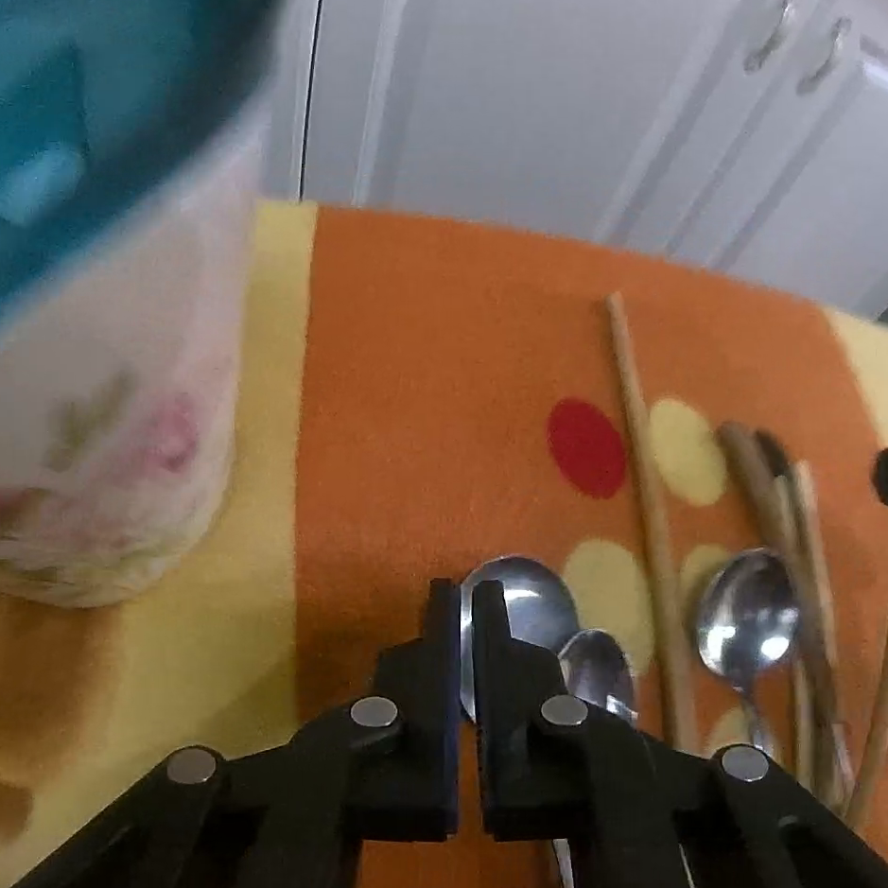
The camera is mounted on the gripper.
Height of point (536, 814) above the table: 0.07 m
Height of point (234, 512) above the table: 0.00 m
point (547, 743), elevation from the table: 0.07 m
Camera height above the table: 0.15 m
